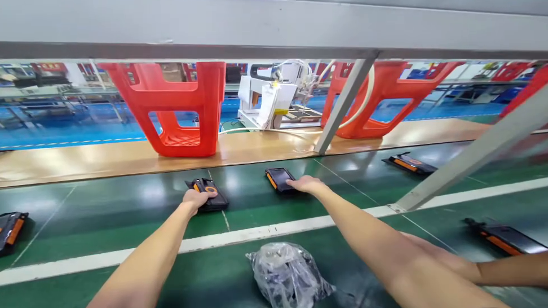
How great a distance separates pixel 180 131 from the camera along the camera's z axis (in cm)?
104.2

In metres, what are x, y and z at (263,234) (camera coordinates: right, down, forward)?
(-0.025, 0.286, 0.455)

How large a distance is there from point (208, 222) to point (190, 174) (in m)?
0.409

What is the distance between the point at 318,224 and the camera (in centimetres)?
53.5

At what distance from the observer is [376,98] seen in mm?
1097

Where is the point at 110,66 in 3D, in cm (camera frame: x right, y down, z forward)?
(-50.9, -37.1, 49.6)

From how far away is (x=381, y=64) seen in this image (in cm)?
96.6

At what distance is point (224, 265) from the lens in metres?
0.351

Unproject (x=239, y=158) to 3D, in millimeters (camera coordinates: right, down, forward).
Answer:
(-219, 38, 1118)

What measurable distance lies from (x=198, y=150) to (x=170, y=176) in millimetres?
235

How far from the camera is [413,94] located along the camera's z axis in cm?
111.2

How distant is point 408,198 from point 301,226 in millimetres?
370

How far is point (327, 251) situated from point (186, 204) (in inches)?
15.47

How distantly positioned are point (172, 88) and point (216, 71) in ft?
1.526

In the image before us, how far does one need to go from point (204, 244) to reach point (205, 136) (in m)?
0.541

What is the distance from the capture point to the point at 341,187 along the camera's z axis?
0.794 metres

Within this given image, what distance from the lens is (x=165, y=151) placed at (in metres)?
0.732

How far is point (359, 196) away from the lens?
0.749m
